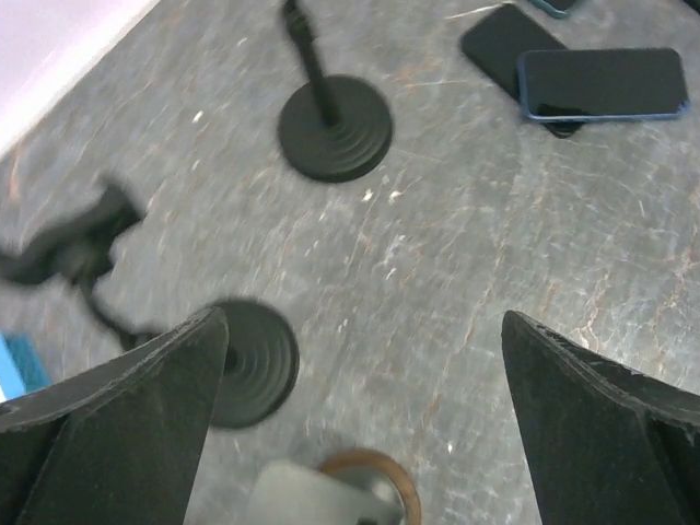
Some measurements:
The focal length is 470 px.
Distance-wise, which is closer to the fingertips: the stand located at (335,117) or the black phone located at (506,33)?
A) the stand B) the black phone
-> A
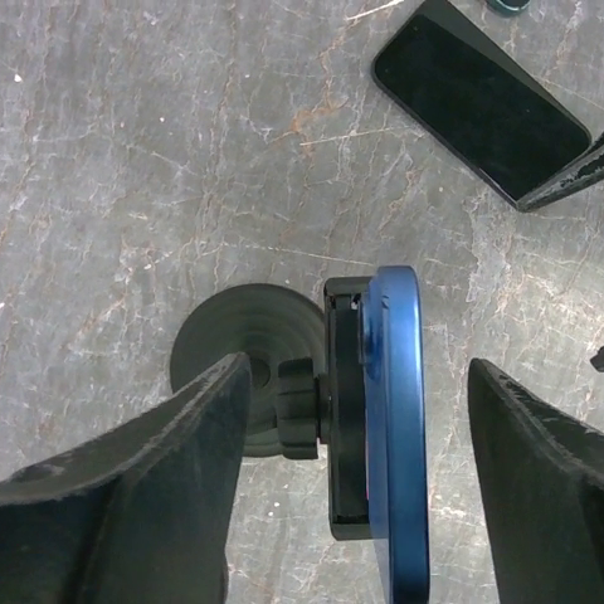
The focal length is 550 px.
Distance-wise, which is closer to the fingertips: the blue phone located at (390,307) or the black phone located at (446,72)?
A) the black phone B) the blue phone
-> B
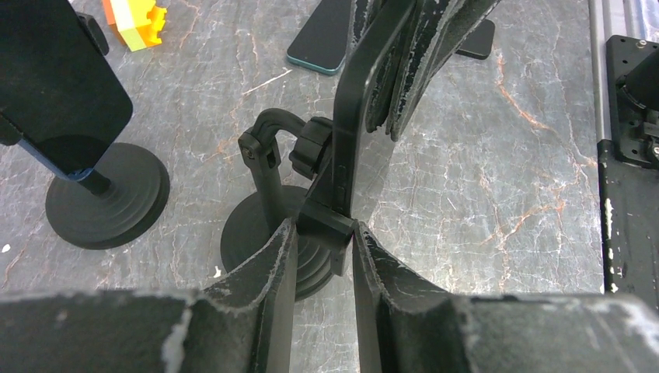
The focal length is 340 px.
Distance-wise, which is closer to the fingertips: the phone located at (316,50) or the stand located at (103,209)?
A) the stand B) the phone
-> A
